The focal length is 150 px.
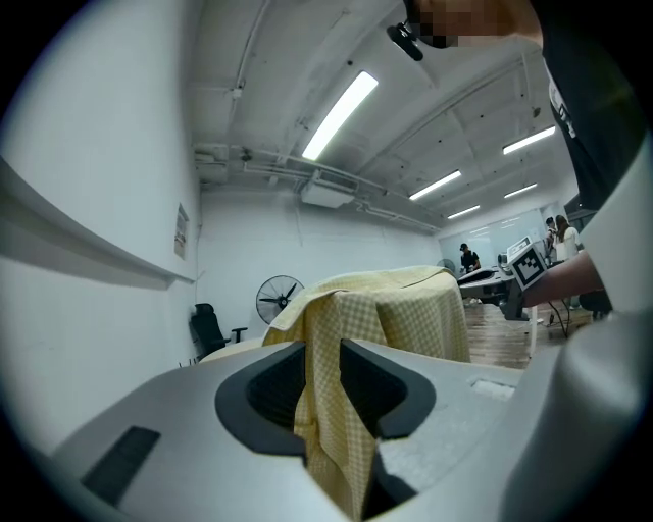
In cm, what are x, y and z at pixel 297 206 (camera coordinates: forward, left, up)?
(303.4, 62.1, 114.2)

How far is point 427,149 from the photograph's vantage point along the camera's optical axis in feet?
8.56

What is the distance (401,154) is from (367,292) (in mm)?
3905

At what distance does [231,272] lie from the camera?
2173 mm

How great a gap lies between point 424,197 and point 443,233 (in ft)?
6.12

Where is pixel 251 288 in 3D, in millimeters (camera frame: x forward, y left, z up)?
(2298, 1213, -416)

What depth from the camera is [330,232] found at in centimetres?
332.3

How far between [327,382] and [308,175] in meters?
3.02

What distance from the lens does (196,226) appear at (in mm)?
1914

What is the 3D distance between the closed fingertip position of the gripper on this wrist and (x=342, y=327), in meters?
0.03

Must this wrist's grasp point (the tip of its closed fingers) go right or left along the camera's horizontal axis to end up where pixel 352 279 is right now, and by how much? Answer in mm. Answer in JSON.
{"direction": "right", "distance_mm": 24}

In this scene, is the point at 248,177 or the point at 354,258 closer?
the point at 248,177

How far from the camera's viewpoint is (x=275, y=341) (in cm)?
16.5

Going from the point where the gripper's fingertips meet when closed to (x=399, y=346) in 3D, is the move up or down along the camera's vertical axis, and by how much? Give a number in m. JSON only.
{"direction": "down", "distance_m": 0.024}

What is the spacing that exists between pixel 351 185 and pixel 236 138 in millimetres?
2141

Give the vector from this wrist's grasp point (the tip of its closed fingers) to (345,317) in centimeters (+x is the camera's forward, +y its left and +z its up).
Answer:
(2.9, -0.8, 0.1)

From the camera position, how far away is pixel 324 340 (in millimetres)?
149

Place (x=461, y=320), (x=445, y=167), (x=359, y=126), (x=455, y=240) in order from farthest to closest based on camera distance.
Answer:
(x=455, y=240)
(x=445, y=167)
(x=359, y=126)
(x=461, y=320)

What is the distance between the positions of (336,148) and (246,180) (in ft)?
5.69

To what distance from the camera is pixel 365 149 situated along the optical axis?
2418 millimetres

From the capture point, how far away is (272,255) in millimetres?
2591

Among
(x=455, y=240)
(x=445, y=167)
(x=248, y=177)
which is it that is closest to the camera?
(x=248, y=177)

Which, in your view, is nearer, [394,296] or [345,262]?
[394,296]

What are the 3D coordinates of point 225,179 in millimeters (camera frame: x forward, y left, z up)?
(2139, 1705, 1380)

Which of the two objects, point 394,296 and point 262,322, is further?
point 262,322

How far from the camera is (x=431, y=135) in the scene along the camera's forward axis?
2.23 meters

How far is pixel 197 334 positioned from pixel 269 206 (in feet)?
7.79
